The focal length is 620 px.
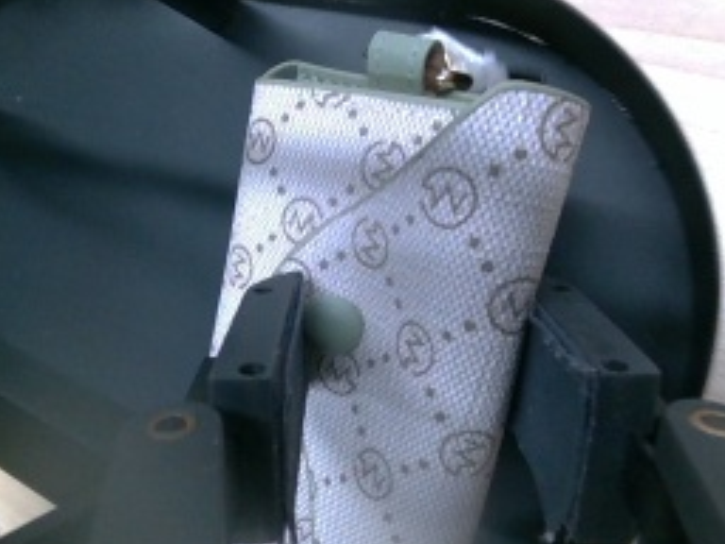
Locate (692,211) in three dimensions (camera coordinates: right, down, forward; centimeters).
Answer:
(6.8, -1.3, 12.8)

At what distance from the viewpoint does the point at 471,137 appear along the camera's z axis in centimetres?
7.8

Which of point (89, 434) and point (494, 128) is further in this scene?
point (89, 434)

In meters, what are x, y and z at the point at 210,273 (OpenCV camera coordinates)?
(-0.044, 0.000, 0.178)

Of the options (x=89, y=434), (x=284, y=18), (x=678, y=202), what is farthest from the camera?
(x=89, y=434)

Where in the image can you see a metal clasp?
(429, 60)

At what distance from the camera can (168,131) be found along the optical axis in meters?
0.187

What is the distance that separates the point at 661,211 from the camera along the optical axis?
0.438ft

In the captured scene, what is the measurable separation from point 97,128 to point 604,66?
153 mm

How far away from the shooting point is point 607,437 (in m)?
0.072

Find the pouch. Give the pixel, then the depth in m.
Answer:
[417,230], 0.082 m

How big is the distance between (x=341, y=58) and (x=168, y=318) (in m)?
0.090

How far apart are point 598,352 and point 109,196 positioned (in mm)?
167

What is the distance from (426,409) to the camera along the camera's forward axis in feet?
0.283

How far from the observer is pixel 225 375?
7.0 centimetres

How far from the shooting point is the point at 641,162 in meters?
0.135

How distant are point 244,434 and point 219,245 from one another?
11.3cm

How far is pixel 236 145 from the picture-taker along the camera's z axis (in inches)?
6.96

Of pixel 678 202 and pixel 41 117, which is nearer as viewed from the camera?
pixel 678 202
